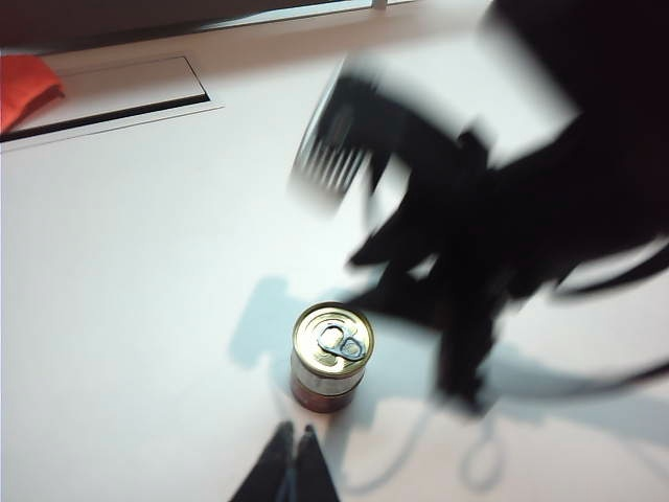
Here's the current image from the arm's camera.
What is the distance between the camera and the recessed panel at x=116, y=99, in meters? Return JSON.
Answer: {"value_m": 0.529}
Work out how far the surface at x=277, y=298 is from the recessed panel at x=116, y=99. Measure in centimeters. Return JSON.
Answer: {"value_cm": 31.1}
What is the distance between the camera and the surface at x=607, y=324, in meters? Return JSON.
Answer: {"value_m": 0.434}
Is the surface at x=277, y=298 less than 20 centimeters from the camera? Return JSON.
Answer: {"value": false}
